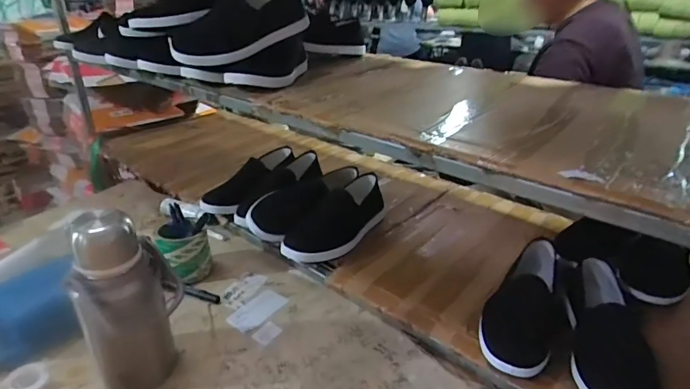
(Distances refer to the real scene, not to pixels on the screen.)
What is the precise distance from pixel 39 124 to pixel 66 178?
0.346 metres

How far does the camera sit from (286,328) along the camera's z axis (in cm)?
68.6

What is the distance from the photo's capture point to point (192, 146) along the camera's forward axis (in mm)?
1340

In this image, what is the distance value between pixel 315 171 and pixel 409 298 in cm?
44.3

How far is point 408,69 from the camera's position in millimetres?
999

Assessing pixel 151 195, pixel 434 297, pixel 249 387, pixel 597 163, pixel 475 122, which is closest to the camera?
pixel 597 163

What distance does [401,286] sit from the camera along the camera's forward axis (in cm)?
75.3

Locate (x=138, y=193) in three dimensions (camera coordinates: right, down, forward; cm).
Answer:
(-53.8, -0.2, 113.5)

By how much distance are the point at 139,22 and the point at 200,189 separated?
0.397 meters

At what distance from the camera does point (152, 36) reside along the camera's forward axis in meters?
0.946

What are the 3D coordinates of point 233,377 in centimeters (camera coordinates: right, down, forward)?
(-15.2, 24.9, 59.3)

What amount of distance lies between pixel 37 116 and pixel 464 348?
252.4cm

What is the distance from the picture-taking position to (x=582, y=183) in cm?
43.3

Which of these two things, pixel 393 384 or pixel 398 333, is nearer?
pixel 393 384

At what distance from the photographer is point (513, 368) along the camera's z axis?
22.20 inches

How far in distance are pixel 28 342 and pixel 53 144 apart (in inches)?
86.99

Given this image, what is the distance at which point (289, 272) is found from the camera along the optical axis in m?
0.832

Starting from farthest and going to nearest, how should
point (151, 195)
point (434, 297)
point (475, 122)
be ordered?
point (151, 195) → point (434, 297) → point (475, 122)

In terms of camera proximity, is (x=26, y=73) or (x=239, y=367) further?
(x=26, y=73)

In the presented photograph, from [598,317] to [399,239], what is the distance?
392mm

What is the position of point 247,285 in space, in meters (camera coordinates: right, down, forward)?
(-0.174, 0.161, 0.777)

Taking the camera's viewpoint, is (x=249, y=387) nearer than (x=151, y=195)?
Yes

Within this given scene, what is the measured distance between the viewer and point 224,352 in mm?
639
